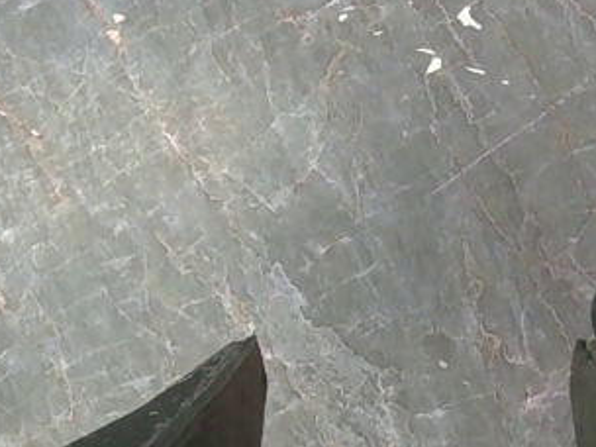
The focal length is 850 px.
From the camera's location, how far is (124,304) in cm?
34.2

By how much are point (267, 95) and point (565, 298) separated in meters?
0.147

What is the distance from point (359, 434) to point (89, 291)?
0.119 meters

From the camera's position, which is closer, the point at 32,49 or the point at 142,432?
the point at 142,432

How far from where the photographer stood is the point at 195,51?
1.163 ft

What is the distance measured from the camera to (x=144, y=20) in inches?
14.06

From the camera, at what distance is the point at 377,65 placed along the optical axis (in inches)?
13.81

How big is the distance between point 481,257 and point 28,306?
17.8cm

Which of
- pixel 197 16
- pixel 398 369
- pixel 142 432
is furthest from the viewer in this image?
pixel 197 16

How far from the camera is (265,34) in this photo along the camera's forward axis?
1.162 feet

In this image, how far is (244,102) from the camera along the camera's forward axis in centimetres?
35.1

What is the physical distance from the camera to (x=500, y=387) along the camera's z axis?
33.1 centimetres

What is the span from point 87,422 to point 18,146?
11.1 centimetres

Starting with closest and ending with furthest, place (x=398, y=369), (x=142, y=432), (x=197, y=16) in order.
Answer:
(x=142, y=432) → (x=398, y=369) → (x=197, y=16)

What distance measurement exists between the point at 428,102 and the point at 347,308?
0.091 m

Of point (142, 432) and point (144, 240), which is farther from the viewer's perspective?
point (144, 240)

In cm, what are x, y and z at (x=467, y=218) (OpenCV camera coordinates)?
(7.0, -0.2, 34.1)

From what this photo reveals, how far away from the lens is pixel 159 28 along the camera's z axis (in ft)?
1.169

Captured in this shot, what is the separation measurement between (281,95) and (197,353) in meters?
0.109

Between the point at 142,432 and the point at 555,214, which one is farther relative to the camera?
the point at 555,214

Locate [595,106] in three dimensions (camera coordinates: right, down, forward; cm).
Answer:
(12.5, -4.9, 34.5)

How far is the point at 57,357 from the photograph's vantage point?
34.0cm

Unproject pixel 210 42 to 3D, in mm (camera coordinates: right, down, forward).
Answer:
(-33, -73, 355)
